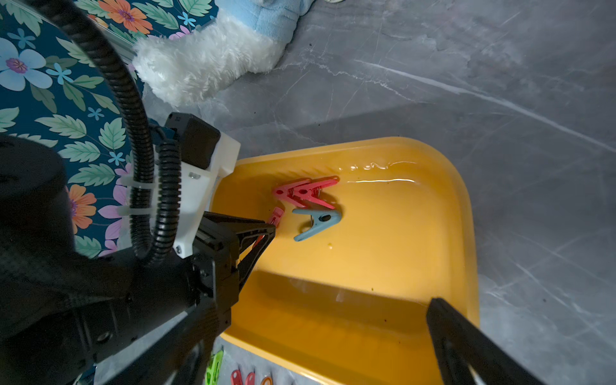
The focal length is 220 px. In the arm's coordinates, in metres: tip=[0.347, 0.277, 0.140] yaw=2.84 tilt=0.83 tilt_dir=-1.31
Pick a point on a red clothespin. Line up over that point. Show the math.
Red clothespin: at (304, 191)
Spot straight below the gripper: (385, 272)
Gap right in the image ≈ -0.079 m
Gap up in the image ≈ 0.075 m
Image right, in the arm's axes = (cos(yaw), sin(yaw)) = (cos(2.84), sin(2.84)) = (-0.955, 0.297)
Image up, in the arm's axes = (-sin(yaw), cos(yaw)) = (-0.297, -0.955)
Move = gap right × image right + gap up × image up = -0.079 × (-0.955, 0.297) + 0.075 × (-0.297, -0.955) = (0.053, -0.095) m
New position = tip + move = (0.347, 0.277) + (0.053, -0.095) = (0.400, 0.182) m
Length of the move = √(0.053² + (-0.095)²) = 0.109 m
Lined up before moving (within 0.02 m)? 0.109 ≥ 0.02, so no
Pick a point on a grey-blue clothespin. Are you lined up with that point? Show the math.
Grey-blue clothespin: at (326, 218)
Spot straight below the gripper: (385, 272)
Gap right in the image ≈ -0.056 m
Gap up in the image ≈ 0.048 m
Image right, in the arm's axes = (cos(yaw), sin(yaw)) = (cos(2.84), sin(2.84)) = (-0.955, 0.297)
Image up, in the arm's axes = (-sin(yaw), cos(yaw)) = (-0.297, -0.955)
Move = gap right × image right + gap up × image up = -0.056 × (-0.955, 0.297) + 0.048 × (-0.297, -0.955) = (0.039, -0.062) m
New position = tip + move = (0.347, 0.277) + (0.039, -0.062) = (0.386, 0.215) m
Length of the move = √(0.039² + (-0.062)²) = 0.073 m
Lined up (within 0.02 m)? 0.073 ≥ 0.02, so no
